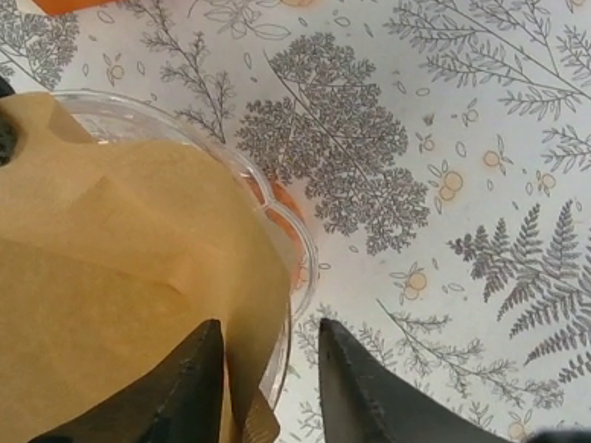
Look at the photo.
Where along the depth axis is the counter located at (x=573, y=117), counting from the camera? 33.8 cm
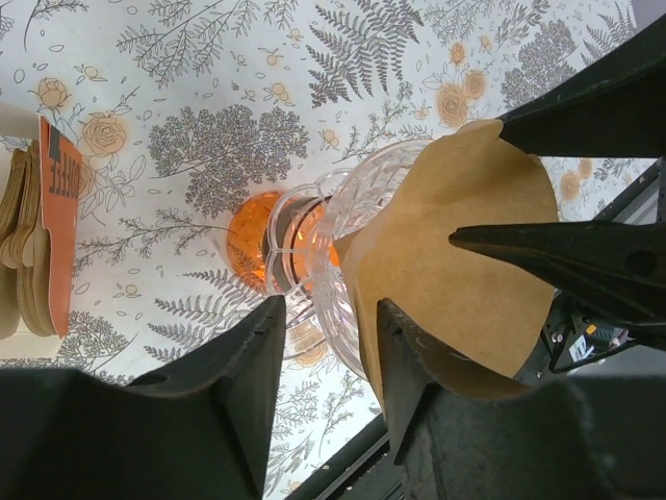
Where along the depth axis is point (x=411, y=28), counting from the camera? 40.4 cm
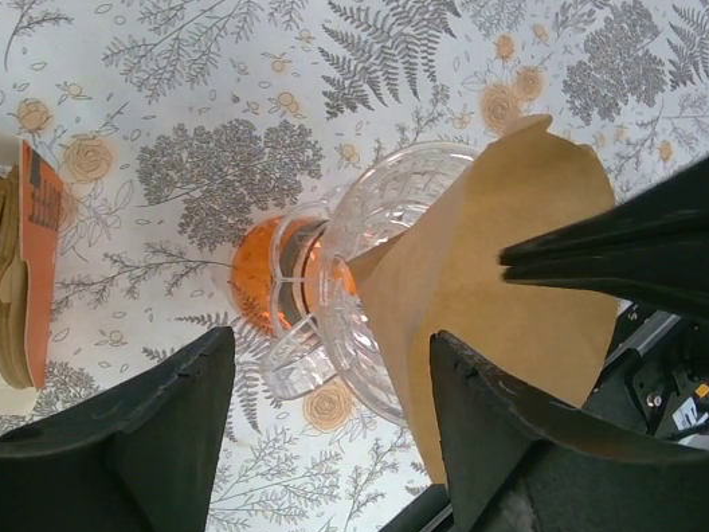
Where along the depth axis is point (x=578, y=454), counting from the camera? 6.1 cm
